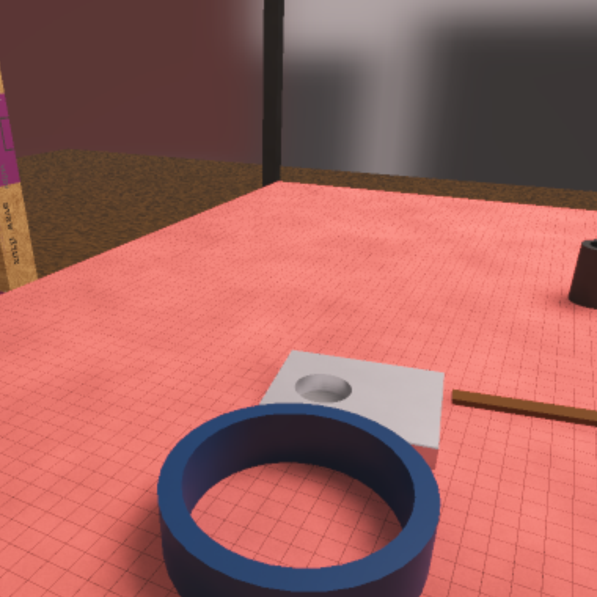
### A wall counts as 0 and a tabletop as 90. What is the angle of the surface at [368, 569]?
approximately 90 deg

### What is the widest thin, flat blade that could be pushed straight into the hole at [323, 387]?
approximately 0.027 m

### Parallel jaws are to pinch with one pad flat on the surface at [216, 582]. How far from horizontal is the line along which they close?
approximately 0 deg

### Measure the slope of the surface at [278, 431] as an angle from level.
approximately 90 deg

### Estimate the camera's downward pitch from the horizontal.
approximately 22 deg

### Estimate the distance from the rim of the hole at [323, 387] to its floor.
approximately 0.010 m

